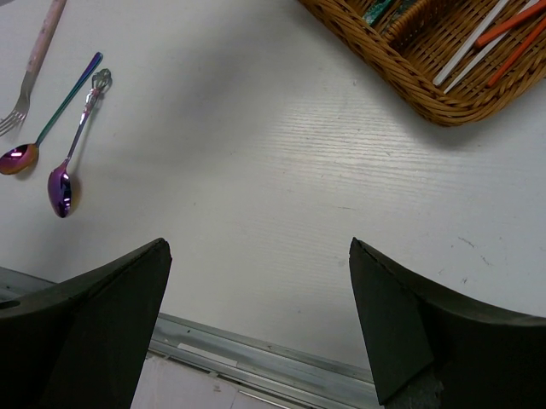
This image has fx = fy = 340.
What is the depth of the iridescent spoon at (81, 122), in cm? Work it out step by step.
Actual size: about 18.9 cm
Edge pixels: (54, 211), (97, 72)
Apparent size = sqrt((97 - 54)^2 + (211 - 72)^2) = 145 px
Depth = focal length * actual size / apparent size = 340 * 18.9 / 145 = 44.3 cm
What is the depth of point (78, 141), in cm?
43.7
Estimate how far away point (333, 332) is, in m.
0.341
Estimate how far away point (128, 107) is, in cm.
41.6
